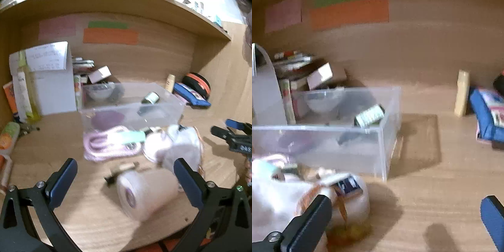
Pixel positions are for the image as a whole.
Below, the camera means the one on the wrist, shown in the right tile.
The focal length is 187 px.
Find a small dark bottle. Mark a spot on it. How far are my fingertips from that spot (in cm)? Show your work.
Where the fingertips would meet: pixel (406, 198), depth ≈ 12.9 cm
Small dark bottle: pixel (370, 115), depth ≈ 29.2 cm
Forward = object depth − fingertip depth = 29.2 − 12.9 = 16.3 cm
Right of the fingertips ≈ -5.7 cm
Down from the fingertips ≈ -8.7 cm
Distance = √(forward² + right² + down²) = √(16.3² + (-5.7)² + (-8.7)²) = 19.3 cm
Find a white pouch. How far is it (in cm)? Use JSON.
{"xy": [264, 203], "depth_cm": 11.9}
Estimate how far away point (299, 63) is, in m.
0.339
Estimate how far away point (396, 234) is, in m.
0.177
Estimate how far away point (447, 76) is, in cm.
40.9
